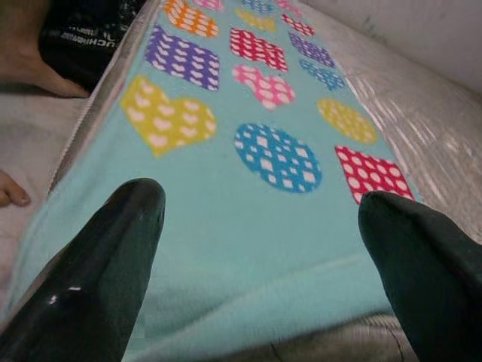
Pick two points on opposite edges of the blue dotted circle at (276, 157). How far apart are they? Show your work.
Real size ~ 12.6 cm
Edge pixels: (236, 135), (319, 182)
Apparent size = sqrt((319 - 236)**2 + (182 - 135)**2) = 95 px
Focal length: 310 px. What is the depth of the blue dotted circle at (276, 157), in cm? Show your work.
Depth = focal length * real size / apparent size = 310 * 12.6 / 95 = 41.1 cm
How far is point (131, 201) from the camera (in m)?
0.080
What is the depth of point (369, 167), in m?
0.497
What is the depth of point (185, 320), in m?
0.209
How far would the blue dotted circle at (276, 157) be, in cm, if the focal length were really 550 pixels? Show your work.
Depth = focal length * real size / apparent size = 550 * 12.6 / 95 = 72.9 cm
